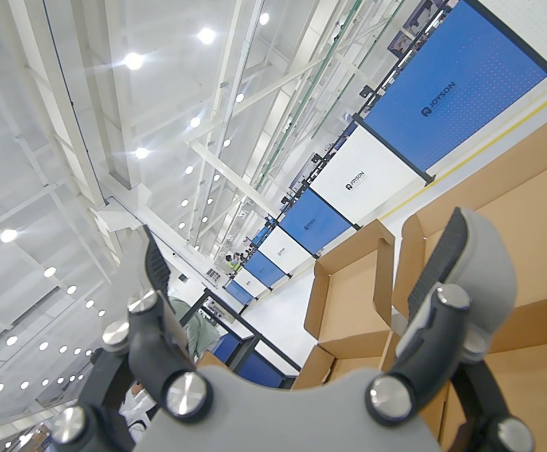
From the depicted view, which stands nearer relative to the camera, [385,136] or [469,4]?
[469,4]

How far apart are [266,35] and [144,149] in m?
3.076

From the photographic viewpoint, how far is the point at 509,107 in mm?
2115

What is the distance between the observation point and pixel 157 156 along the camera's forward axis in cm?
513.5

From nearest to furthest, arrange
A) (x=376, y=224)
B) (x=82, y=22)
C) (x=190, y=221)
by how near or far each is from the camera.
(x=376, y=224) < (x=82, y=22) < (x=190, y=221)

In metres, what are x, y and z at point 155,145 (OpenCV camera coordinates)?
(-2.075, -1.460, 4.838)

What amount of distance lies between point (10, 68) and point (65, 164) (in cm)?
139.3

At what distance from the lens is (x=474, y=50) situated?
1.973 metres

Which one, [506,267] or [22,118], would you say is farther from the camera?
[22,118]

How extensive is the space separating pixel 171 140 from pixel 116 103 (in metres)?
1.182

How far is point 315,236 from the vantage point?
506.5cm

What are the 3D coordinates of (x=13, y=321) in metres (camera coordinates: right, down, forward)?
(-4.859, 1.802, 5.072)

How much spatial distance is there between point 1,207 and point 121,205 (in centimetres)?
162.9

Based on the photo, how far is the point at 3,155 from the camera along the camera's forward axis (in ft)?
10.442

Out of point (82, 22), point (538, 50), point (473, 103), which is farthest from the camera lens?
point (82, 22)

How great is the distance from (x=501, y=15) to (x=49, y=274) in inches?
281.59

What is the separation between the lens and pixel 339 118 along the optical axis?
5376 millimetres

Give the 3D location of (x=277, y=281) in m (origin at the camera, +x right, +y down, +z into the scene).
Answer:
(0.152, 1.164, 6.122)

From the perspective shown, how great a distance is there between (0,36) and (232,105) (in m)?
3.297

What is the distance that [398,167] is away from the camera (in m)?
3.349

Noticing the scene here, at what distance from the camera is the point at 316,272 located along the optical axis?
88.3 cm

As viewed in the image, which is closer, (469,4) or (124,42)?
(469,4)

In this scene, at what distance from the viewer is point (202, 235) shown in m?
6.863
